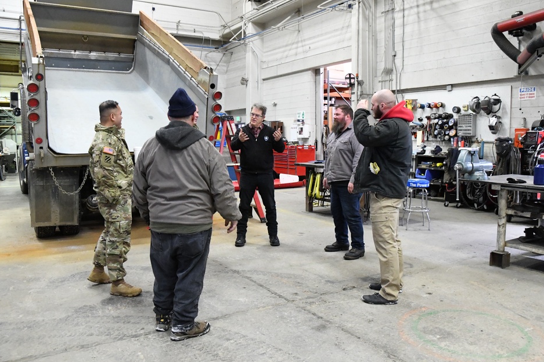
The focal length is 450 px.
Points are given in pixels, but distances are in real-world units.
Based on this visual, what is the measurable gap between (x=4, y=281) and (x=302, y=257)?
2.75 meters

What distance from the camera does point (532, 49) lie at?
22.4 feet

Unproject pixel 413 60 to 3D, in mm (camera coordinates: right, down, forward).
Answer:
(3023, -2583, 9552)

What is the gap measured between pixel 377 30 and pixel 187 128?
28.8 ft

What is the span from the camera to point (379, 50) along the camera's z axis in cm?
1035

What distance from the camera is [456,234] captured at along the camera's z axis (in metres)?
5.88

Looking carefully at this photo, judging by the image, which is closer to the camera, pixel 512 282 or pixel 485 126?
pixel 512 282

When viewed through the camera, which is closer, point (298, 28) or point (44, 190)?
point (44, 190)

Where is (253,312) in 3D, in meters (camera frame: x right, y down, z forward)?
(-0.13, 0.94, 3.18)

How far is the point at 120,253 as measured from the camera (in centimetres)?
352

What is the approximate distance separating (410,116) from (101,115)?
7.95 feet

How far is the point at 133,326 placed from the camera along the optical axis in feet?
9.71

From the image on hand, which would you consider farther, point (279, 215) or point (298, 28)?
point (298, 28)

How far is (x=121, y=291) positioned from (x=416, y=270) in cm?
264

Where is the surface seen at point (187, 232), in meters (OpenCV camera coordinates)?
(-0.50, 0.30, 2.65)

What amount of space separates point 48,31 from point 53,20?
0.60ft

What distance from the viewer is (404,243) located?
17.3 feet

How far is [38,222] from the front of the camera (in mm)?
5036

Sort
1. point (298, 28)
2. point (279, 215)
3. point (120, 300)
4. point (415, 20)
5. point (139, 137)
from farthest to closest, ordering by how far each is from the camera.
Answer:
1. point (298, 28)
2. point (415, 20)
3. point (279, 215)
4. point (139, 137)
5. point (120, 300)

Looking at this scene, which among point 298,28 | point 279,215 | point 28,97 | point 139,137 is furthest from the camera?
point 298,28

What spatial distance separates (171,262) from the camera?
272cm

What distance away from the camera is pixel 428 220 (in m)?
6.19

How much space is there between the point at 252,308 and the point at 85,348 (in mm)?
1133
